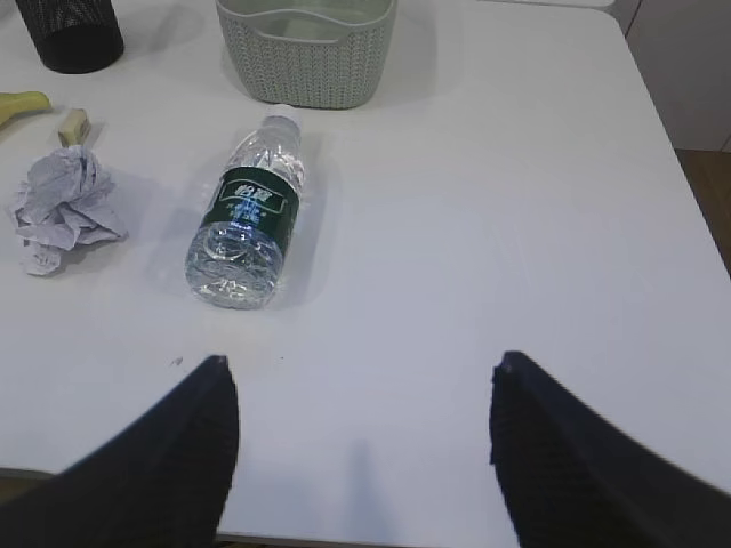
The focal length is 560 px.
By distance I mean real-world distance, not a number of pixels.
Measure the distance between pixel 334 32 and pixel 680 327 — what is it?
340 millimetres

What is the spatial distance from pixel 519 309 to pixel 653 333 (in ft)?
0.301

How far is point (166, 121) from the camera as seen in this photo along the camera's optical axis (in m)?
0.509

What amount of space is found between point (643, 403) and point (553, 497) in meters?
0.310

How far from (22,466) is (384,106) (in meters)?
0.399

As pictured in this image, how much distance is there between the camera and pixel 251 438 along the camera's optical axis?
0.332m

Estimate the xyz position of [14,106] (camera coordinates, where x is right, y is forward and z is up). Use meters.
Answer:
(-0.303, 0.484, 0.125)

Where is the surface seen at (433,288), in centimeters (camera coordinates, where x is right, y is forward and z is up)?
(4.7, 40.5, -2.5)

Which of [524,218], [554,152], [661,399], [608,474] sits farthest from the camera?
[554,152]

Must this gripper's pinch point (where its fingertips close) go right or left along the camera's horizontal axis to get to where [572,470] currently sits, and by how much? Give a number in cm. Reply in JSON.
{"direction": "right", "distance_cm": 3.0}

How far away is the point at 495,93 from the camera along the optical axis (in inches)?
21.83

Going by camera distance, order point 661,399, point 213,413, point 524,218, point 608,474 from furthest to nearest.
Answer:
point 524,218 > point 661,399 > point 213,413 > point 608,474

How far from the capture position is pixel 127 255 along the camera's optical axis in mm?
413

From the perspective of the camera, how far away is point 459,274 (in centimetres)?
41.4

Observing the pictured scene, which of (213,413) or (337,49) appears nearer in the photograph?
(213,413)

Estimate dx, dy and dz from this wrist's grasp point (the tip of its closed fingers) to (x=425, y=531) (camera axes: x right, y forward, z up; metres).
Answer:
(0.032, 0.184, -0.125)

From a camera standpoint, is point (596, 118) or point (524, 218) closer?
point (524, 218)

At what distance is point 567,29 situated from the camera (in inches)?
24.86

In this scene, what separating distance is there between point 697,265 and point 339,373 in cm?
28.4

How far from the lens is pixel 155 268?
40.6cm

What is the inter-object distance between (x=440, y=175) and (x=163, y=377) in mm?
270

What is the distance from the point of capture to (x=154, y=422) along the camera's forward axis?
8.8cm

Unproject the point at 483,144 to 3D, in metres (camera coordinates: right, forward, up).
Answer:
(0.104, 0.506, 0.098)

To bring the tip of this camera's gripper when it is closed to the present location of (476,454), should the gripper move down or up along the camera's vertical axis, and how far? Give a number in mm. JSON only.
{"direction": "down", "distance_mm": 94}

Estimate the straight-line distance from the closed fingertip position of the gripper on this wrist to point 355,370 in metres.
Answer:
0.246

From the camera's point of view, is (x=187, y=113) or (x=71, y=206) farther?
(x=187, y=113)

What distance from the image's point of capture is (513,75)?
573 mm
